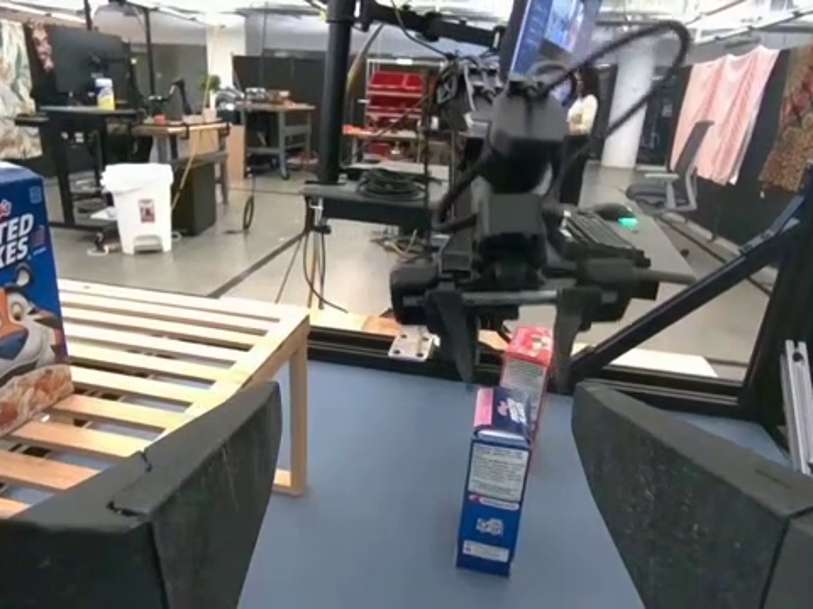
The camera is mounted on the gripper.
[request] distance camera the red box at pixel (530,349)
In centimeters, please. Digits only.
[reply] 50.1
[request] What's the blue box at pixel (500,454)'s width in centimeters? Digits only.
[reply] 4.0
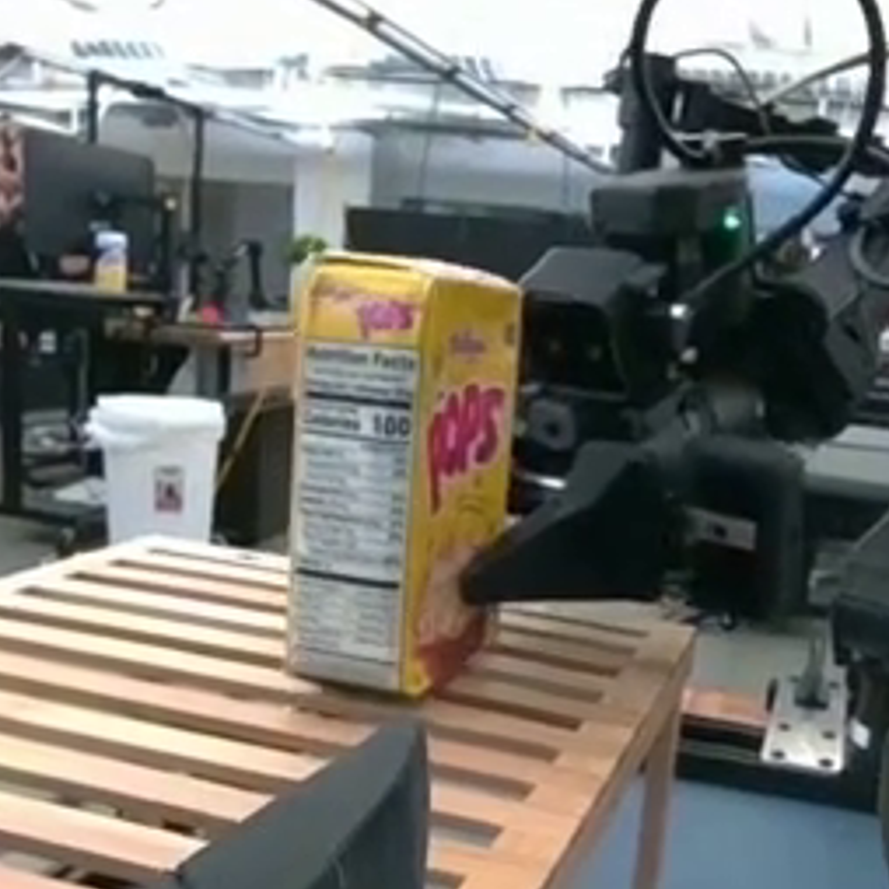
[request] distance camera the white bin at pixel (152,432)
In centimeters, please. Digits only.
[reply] 373.5
